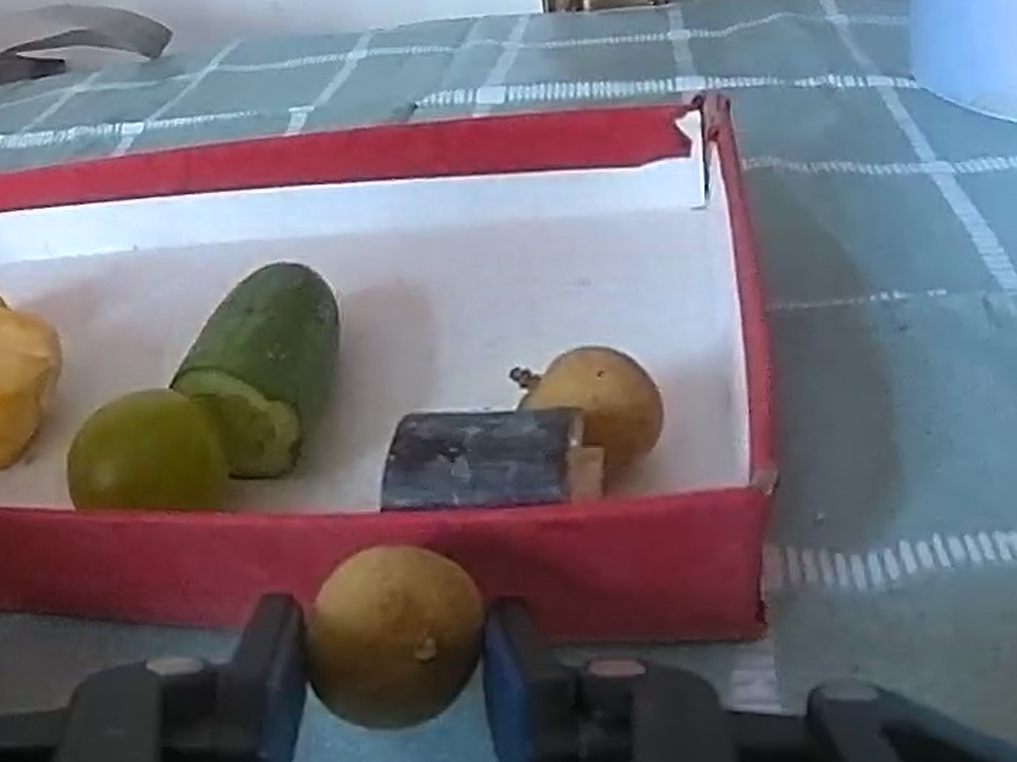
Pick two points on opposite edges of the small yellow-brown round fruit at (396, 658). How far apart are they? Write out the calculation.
Real size ≈ 2.3 cm
Edges: (396, 545), (396, 729)
Size in pixels = 729 - 545 = 184 px
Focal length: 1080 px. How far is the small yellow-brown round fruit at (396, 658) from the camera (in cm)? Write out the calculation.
Distance = focal length · real size / size in pixels = 1080 · 2.3 / 184 = 13.5 cm
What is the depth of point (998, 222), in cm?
30.7
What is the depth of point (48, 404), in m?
0.289
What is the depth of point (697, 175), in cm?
32.4
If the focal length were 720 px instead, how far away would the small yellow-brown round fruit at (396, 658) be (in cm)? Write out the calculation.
Distance = focal length · real size / size in pixels = 720 · 2.3 / 184 = 9.0 cm
